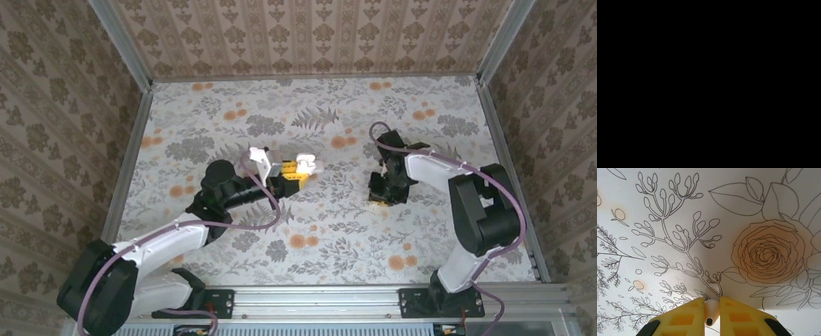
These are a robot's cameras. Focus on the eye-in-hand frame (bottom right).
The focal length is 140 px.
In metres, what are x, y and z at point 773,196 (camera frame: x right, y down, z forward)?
(0.028, -0.025, 0.060)

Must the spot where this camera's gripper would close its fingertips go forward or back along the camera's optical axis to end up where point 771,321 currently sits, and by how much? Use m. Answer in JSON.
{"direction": "back", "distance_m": 0.033}

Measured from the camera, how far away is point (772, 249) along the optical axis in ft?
0.23

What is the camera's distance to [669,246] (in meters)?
0.08

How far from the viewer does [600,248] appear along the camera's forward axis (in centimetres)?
9.8

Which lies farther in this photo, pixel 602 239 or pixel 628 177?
pixel 602 239

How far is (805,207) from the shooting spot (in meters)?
0.06

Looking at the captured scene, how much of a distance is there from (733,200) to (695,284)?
5.9 cm

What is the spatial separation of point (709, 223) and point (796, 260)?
0.05 meters

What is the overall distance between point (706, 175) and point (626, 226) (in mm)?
59

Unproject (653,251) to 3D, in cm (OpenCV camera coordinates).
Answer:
(-3.7, 0.0, 8.9)

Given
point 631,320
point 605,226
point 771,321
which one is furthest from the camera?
point 631,320

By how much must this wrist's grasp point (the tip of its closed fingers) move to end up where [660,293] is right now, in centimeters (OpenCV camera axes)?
(-3.9, -0.4, 1.2)

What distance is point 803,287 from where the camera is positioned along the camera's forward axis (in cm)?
7.7

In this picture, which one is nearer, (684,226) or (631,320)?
(684,226)

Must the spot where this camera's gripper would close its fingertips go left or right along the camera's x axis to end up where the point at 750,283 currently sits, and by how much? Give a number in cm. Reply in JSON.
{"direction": "right", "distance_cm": 2.4}

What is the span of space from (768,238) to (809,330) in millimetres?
72

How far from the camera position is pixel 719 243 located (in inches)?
2.99

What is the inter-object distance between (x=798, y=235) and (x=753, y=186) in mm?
32

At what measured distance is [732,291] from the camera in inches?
3.50

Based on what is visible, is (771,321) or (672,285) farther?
(672,285)

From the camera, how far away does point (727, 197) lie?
2.54 inches

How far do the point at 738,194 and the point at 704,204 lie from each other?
0.02 metres

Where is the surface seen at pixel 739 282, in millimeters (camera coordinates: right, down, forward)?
(18, 19, 85)

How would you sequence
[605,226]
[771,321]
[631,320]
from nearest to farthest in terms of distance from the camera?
[771,321] < [605,226] < [631,320]

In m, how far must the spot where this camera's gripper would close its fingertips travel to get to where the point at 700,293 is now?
0.01

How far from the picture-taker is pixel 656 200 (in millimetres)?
73
